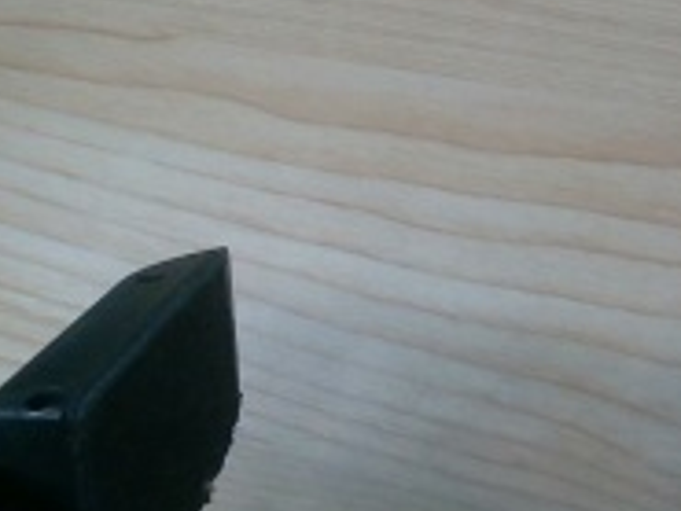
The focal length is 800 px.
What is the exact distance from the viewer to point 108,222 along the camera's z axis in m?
0.162

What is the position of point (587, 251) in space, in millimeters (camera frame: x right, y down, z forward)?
(44, -1, 140)

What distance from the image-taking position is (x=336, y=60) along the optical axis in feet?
0.587

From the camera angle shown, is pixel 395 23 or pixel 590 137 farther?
pixel 395 23

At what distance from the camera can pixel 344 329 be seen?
13.9 cm

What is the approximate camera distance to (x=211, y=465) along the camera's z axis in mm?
92

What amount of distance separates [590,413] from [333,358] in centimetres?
4.4

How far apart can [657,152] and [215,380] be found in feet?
0.327

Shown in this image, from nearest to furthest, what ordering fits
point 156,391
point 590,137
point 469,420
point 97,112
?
point 156,391, point 469,420, point 590,137, point 97,112

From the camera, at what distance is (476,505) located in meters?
0.118

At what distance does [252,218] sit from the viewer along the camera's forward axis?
6.18 inches

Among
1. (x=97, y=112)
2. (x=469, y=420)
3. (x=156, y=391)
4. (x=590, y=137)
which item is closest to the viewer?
(x=156, y=391)

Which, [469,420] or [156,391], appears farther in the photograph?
[469,420]

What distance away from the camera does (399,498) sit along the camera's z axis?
0.397 feet

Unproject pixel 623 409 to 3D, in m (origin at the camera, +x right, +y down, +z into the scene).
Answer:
(0.045, 0.025, 0.122)

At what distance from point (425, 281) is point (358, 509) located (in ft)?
0.136

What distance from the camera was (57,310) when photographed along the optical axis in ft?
0.499

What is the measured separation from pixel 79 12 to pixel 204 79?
0.044m

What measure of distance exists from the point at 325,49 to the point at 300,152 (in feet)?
0.101

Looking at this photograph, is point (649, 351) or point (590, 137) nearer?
point (649, 351)

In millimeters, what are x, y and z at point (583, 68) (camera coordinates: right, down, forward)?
(52, -40, 165)

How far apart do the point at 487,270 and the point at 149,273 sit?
0.068m

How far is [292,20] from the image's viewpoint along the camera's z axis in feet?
0.621
